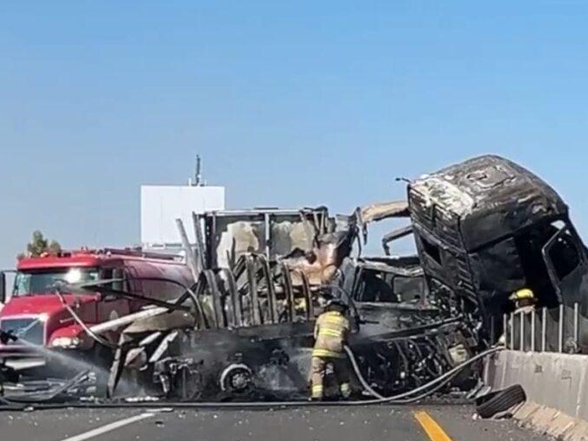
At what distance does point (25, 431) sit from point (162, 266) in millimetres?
15132

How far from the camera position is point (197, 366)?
2019 cm

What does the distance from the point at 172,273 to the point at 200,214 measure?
2608 millimetres

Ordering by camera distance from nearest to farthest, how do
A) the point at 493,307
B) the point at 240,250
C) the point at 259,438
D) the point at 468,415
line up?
1. the point at 259,438
2. the point at 468,415
3. the point at 493,307
4. the point at 240,250

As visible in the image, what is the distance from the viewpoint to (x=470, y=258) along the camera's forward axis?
67.4 ft

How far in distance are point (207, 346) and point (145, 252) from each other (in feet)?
44.3

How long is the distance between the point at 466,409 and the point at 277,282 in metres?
5.00

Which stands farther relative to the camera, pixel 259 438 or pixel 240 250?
pixel 240 250

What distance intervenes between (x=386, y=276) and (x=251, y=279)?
9.32 feet

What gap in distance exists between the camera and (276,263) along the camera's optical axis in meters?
24.3

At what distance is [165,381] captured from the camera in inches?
796

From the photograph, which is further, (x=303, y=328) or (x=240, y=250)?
(x=240, y=250)

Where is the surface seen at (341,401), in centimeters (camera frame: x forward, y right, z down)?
(1974, 66, 247)

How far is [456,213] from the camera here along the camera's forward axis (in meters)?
20.5

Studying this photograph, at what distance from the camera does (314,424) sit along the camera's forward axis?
1620 centimetres

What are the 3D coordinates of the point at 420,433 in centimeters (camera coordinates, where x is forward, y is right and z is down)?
(1482, 130, 218)

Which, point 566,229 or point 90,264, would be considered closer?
point 566,229

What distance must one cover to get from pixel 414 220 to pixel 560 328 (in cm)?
616

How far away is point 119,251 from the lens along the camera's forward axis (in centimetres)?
3013

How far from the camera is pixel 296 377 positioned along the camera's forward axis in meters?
20.7

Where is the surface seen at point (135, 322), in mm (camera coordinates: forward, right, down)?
(21024, -2312, 1493)

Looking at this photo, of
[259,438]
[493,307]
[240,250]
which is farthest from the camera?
[240,250]

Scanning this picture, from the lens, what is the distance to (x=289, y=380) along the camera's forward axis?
20.7 m
